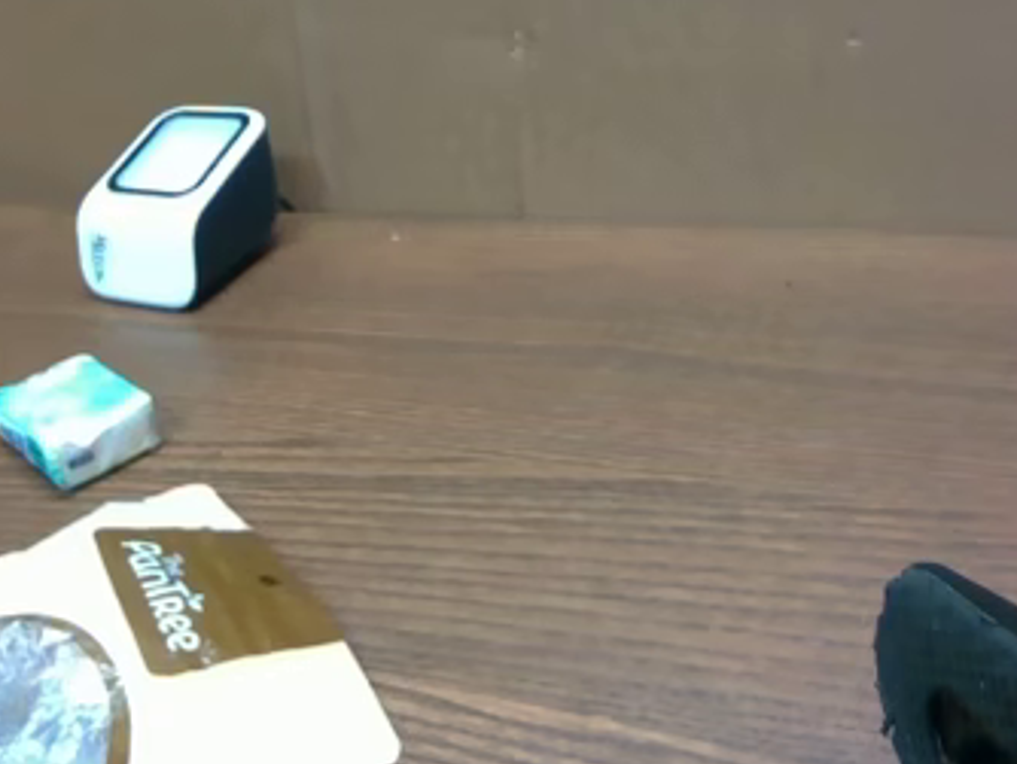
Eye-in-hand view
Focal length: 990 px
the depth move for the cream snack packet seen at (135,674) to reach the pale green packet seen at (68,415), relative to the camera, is farther
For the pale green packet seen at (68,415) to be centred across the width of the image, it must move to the right.
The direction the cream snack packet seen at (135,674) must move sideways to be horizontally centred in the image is right.
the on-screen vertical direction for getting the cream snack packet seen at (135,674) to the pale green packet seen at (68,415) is up
